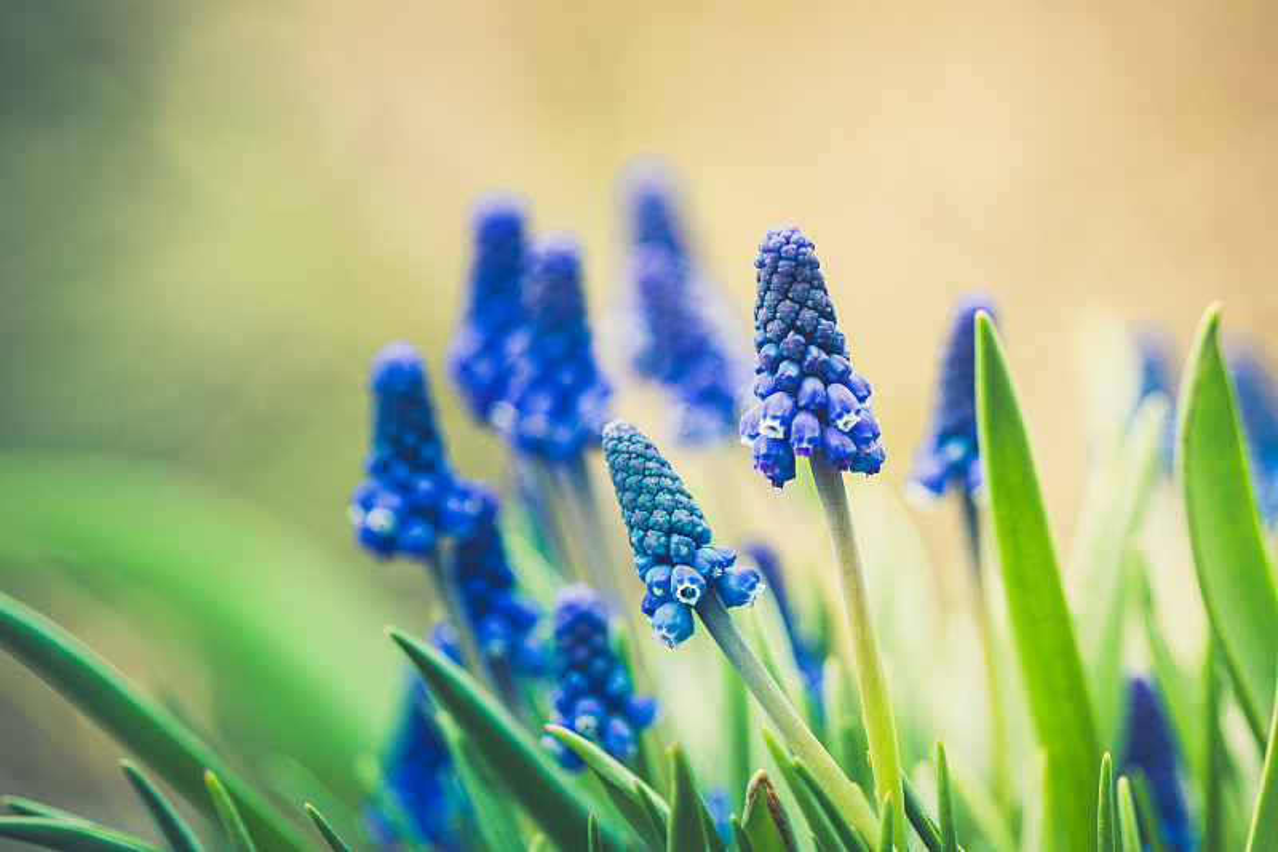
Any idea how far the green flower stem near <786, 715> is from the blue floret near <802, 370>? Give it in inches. Estimated: 2.1 inches.
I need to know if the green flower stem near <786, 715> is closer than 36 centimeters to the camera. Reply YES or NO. YES
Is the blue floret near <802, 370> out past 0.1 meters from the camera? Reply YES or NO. YES
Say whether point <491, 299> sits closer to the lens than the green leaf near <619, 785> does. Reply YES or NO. NO
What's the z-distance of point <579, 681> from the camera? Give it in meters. It's roughly 0.231 meters from the lens.
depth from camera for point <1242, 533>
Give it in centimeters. Point <1242, 533> sits about 23.4 centimeters away.
